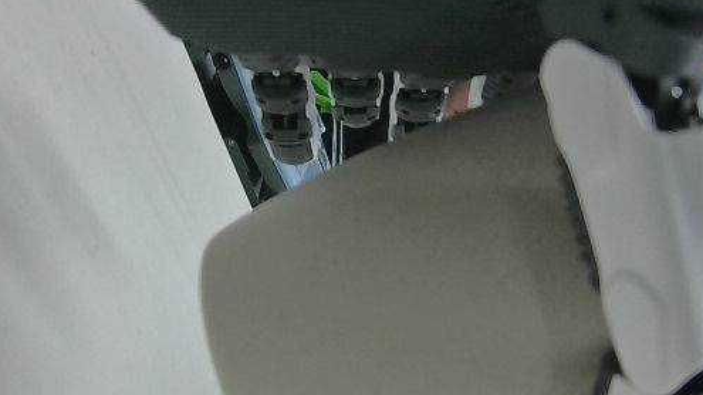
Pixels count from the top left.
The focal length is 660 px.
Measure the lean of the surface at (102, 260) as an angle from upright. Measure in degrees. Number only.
90
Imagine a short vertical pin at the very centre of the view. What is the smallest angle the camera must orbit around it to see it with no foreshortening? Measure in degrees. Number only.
11
